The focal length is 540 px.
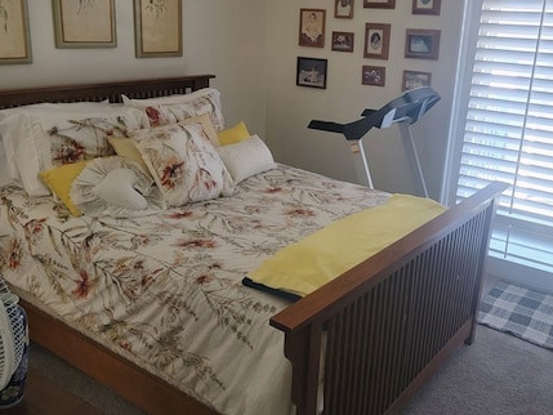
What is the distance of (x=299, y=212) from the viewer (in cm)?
260

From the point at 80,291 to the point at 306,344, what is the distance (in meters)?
1.16

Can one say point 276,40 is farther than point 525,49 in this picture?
Yes

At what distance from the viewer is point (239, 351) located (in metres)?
1.80

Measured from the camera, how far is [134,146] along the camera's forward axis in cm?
272

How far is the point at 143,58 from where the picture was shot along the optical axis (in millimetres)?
3336

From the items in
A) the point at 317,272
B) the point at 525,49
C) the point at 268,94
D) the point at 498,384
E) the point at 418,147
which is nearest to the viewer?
the point at 317,272

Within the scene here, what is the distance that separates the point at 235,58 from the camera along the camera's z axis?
389cm

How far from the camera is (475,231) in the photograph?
243 centimetres

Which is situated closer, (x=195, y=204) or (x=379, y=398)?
(x=379, y=398)

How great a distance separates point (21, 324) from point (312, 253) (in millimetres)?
998

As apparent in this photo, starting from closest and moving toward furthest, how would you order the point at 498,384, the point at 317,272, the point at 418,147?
1. the point at 317,272
2. the point at 498,384
3. the point at 418,147

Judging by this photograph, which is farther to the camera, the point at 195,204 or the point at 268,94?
the point at 268,94

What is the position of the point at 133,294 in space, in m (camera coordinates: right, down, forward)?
(-0.52, 0.32, 2.08)

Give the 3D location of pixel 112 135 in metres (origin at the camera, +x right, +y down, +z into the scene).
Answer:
(-0.82, -0.36, 2.78)

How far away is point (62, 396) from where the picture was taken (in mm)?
1519

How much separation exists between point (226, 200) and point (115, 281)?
0.78 metres

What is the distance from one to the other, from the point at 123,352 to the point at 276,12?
2.76m

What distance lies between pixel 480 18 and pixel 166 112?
74.7 inches

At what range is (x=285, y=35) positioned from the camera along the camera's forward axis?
396cm

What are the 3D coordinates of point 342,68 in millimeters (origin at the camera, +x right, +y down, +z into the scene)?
(459, -969, 3707)

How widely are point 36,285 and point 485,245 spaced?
204 cm

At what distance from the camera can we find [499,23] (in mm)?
2972
